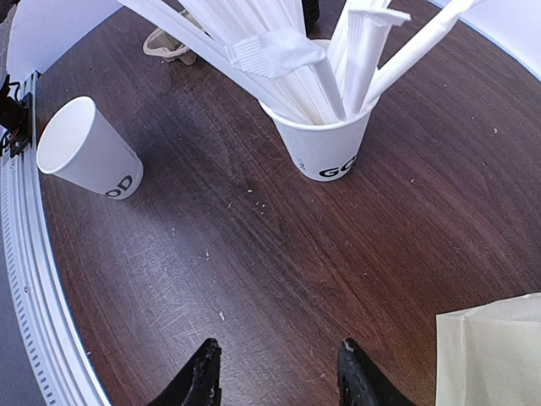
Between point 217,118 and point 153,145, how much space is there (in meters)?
0.089

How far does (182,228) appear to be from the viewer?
287 mm

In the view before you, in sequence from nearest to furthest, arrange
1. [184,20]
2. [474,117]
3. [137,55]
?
[184,20]
[474,117]
[137,55]

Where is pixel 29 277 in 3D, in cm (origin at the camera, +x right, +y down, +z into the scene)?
(-36.2, 11.4, 30.5)

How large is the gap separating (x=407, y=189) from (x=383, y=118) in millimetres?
85

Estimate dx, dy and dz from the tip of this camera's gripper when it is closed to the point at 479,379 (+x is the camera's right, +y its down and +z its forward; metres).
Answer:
(0.130, 0.060, 0.035)

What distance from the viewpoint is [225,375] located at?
228 mm

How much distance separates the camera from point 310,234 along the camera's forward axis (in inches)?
10.27

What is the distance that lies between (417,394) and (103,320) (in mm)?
330

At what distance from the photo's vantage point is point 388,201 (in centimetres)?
25.7

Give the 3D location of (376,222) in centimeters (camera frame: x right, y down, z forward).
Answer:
(9.4, 1.9, 25.2)

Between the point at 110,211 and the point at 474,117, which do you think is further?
the point at 110,211

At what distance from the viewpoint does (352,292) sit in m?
0.235

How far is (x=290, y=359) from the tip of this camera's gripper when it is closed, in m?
0.157

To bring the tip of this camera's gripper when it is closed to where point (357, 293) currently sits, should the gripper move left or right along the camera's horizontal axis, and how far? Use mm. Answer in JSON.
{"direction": "right", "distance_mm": 71}

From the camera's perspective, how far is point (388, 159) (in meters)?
0.271

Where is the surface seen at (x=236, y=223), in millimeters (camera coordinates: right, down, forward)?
(-37, 22, 278)

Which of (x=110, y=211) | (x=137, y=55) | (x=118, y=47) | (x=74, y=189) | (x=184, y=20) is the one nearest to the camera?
(x=184, y=20)

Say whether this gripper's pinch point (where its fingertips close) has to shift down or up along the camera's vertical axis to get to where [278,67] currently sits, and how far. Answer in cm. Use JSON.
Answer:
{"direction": "up", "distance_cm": 9.3}

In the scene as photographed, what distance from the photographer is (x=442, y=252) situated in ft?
0.755

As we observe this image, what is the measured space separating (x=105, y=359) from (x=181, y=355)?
0.343ft

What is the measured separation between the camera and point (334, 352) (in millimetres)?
220

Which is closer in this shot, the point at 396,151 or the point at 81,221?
the point at 396,151

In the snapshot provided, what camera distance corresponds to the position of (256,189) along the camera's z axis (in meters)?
0.287

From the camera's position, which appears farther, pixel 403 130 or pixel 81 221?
pixel 81 221

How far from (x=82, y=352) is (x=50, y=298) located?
0.093m

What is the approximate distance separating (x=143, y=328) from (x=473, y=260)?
1.094ft
